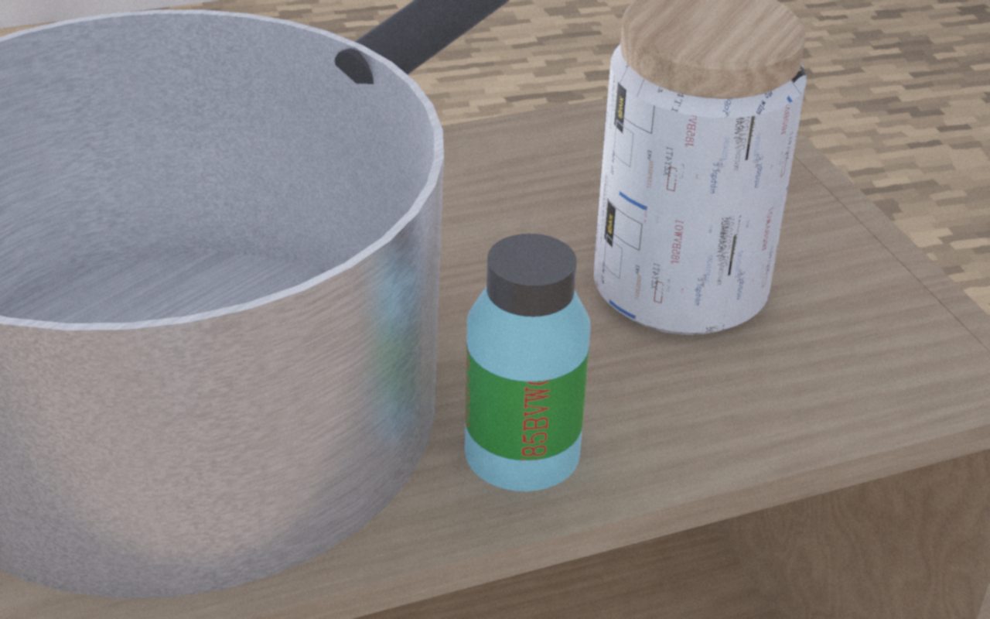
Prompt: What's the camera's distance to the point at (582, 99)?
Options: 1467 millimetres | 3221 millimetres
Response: 3221 millimetres

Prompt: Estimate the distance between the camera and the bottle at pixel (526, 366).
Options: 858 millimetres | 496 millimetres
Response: 496 millimetres

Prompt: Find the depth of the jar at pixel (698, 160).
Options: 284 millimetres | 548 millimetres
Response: 548 millimetres

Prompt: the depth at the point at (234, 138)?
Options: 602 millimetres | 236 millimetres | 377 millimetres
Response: 602 millimetres

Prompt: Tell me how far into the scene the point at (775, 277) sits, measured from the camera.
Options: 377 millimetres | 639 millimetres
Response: 639 millimetres

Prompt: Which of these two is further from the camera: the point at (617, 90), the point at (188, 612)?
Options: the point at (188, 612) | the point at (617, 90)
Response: the point at (617, 90)

